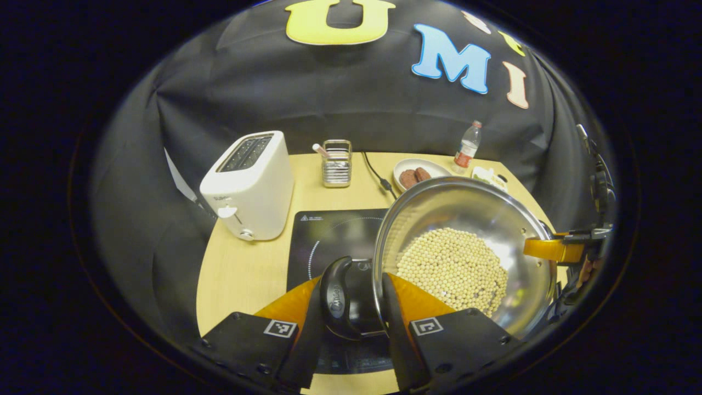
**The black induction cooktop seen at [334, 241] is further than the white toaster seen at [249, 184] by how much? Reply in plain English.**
The black induction cooktop seen at [334, 241] is more remote from the camera than the white toaster seen at [249, 184] by 80 mm.

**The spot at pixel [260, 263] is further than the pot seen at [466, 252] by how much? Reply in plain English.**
The spot at pixel [260, 263] is more remote from the camera than the pot seen at [466, 252] by 62 mm.

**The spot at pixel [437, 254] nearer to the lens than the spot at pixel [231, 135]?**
yes

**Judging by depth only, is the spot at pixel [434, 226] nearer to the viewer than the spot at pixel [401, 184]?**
yes

